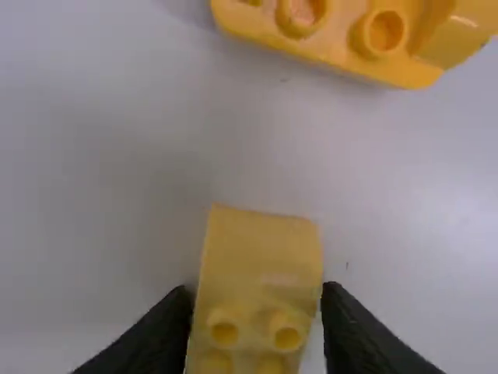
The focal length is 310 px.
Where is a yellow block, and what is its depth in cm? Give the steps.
Pixel: (260, 290)
Opposite edges: (199, 288), (315, 307)
Apparent size = √((315 - 199)² + (307 - 288)²) = 118 px
True size ≈ 3.0 cm
Depth = focal length × true size / apparent size = 310 × 3.0 / 118 = 7.9 cm
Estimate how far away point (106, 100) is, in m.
0.080
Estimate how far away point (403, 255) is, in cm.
10.4
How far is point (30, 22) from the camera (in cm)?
7.3
